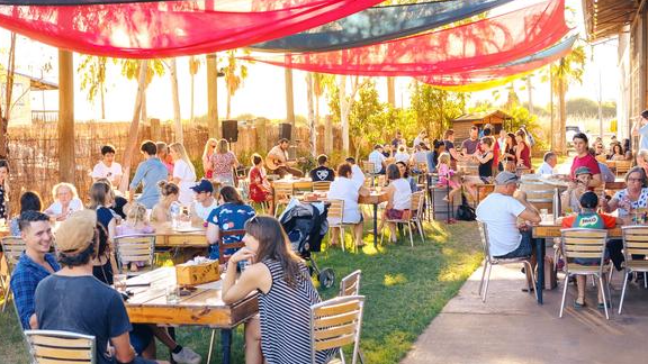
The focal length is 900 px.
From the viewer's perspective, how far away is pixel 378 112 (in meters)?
33.7

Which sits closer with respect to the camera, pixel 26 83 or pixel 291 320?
pixel 291 320

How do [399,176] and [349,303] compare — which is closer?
[349,303]

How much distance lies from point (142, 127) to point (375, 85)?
1271cm

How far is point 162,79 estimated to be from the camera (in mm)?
41884

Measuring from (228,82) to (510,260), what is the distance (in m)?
44.5

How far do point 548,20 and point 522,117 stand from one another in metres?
28.9

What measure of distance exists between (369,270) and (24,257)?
597 centimetres

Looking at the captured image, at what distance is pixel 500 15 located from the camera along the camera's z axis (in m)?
11.1

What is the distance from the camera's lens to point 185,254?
1085 cm

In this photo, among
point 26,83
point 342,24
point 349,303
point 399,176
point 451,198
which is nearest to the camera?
point 349,303

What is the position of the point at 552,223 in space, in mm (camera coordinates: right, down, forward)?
(2207, 396, 8651)

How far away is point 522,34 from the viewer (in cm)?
1146

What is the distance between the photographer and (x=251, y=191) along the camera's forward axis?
15584 mm

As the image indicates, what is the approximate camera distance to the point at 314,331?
502 cm

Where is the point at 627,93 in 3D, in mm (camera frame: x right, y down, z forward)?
(7901, -2301, 23357)

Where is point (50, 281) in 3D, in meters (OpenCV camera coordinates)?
(-1.39, 0.51, 4.59)

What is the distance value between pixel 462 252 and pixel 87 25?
6675 mm

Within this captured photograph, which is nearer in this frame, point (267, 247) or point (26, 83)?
point (267, 247)

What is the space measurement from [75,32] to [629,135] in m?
17.9

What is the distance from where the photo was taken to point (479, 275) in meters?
10.4

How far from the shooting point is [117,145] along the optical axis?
20.1 meters

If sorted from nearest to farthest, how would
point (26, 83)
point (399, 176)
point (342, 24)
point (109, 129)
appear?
point (342, 24)
point (399, 176)
point (109, 129)
point (26, 83)
